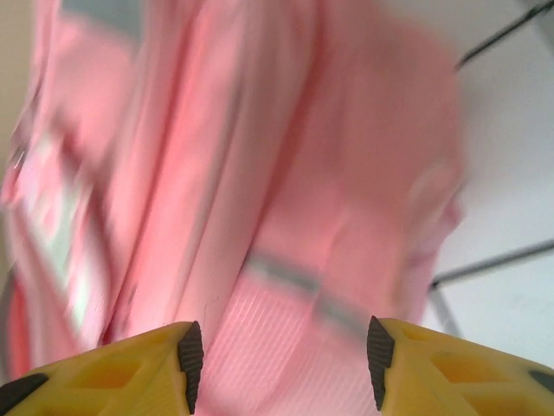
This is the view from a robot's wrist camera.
Measured from the camera, the surface at x=492, y=295 is 171 mm away.
The surface at x=454, y=224 lies at a distance from the surface at x=517, y=151 of about 45 mm.
Along the camera's viewing axis, the surface at x=454, y=224 is 179 mm out.
The surface at x=529, y=164 and the surface at x=118, y=357 differ in depth, and the closer of them is the surface at x=118, y=357.
In this image, the depth of the surface at x=108, y=398 is roughly 56 mm.
Of the two, the surface at x=517, y=151 and the surface at x=73, y=376, the farther is the surface at x=517, y=151.
distance from the surface at x=108, y=398 to the surface at x=529, y=164 is roughly 187 mm
